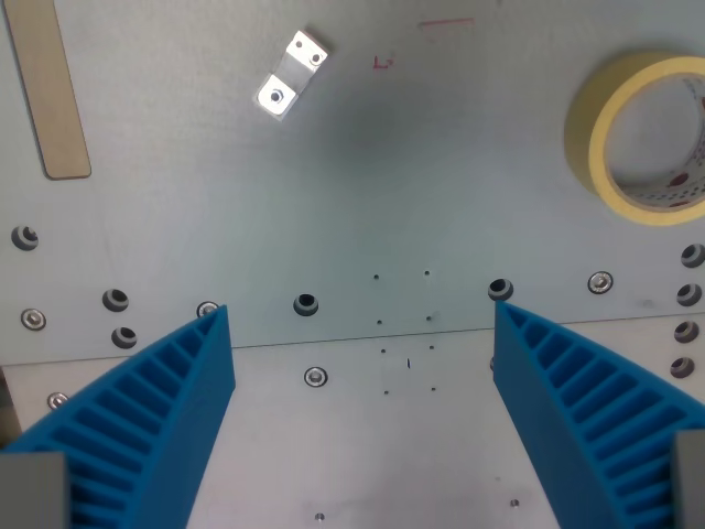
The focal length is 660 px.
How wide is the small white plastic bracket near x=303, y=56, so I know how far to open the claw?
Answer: 1.9 centimetres
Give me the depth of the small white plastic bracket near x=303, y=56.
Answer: 39.4 centimetres
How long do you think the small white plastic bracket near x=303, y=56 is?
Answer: 5.2 centimetres
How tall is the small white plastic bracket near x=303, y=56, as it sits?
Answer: 2.9 centimetres
